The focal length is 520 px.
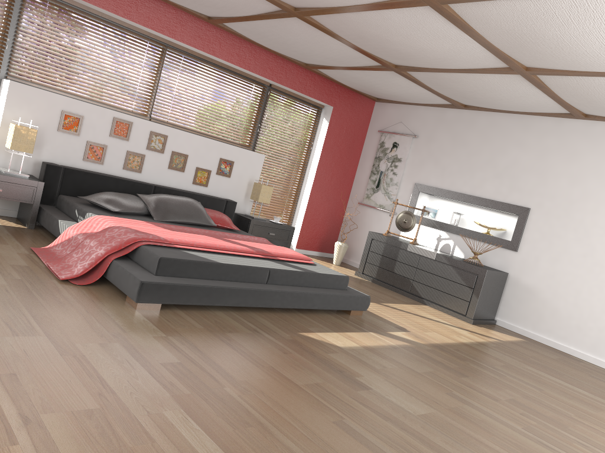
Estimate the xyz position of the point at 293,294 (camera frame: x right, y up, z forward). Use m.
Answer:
(-0.06, -0.51, 3.97)

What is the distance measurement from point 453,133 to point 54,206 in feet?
15.5

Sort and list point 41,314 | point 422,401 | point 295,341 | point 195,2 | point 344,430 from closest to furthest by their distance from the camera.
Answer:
1. point 344,430
2. point 41,314
3. point 422,401
4. point 295,341
5. point 195,2

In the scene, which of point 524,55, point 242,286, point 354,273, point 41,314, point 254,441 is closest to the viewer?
point 254,441

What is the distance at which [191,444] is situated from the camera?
73.8 inches

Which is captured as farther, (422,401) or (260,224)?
(260,224)

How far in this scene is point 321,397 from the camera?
2.60 metres

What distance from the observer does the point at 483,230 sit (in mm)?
6505

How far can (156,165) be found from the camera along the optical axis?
5.63 meters

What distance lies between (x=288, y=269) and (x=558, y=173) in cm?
343

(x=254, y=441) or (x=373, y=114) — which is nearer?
(x=254, y=441)

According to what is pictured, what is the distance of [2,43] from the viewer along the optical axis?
4695 millimetres

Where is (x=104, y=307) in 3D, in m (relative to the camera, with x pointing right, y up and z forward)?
(-1.16, -0.47, 3.07)

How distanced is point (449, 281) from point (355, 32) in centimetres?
291

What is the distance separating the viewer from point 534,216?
5819mm

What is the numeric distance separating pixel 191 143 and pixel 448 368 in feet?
12.0

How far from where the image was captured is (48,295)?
119 inches

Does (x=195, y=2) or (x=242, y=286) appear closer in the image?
(x=242, y=286)

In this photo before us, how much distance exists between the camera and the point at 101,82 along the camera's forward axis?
5343 mm

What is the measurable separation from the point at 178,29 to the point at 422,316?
12.9ft

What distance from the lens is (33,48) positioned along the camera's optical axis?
16.1ft

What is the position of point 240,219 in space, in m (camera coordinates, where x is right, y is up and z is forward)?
(-0.73, 0.08, 6.23)

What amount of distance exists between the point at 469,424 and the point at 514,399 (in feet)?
2.67
